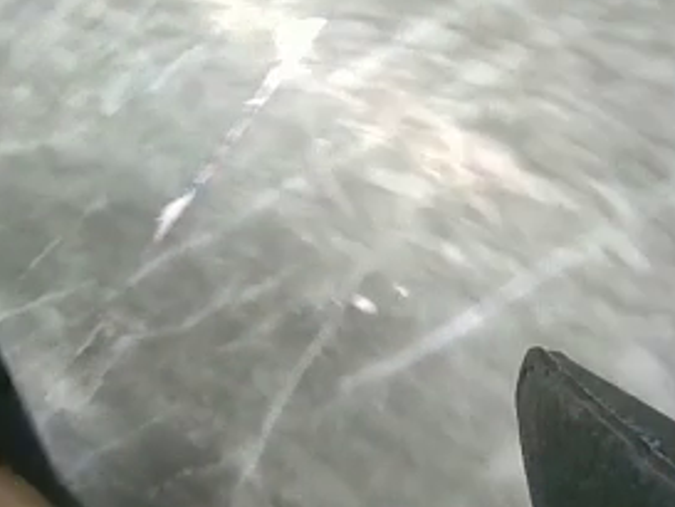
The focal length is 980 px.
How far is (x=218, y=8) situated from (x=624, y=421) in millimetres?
323

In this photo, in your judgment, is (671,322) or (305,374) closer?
(671,322)

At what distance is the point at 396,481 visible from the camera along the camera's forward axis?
35.9 centimetres

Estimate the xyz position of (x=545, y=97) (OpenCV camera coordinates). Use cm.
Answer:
(7.6, -5.8, 36.6)

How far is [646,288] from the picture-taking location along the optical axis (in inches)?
13.75

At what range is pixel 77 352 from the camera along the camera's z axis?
0.394 meters

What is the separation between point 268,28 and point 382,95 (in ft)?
0.185

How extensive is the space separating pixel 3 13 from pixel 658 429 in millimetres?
386

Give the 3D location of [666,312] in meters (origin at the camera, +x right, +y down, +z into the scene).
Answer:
(0.114, 0.021, 0.347)

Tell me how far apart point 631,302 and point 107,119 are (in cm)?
22.1

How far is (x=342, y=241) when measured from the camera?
37.6 centimetres

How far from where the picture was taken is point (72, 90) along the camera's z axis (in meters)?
0.411

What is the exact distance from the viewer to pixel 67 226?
0.403 metres

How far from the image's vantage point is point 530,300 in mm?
357

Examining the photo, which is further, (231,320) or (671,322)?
(231,320)

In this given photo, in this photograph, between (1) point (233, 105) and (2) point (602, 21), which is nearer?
(2) point (602, 21)

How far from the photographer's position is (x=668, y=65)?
35.8cm

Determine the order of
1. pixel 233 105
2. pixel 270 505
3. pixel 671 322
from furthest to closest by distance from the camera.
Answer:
pixel 233 105
pixel 270 505
pixel 671 322

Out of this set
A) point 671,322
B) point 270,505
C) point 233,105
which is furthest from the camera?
point 233,105

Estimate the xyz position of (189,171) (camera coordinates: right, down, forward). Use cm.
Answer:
(-6.1, -3.3, 39.4)

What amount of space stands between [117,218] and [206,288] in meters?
0.050

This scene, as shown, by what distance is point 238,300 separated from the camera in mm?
382

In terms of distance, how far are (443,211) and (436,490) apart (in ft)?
0.337
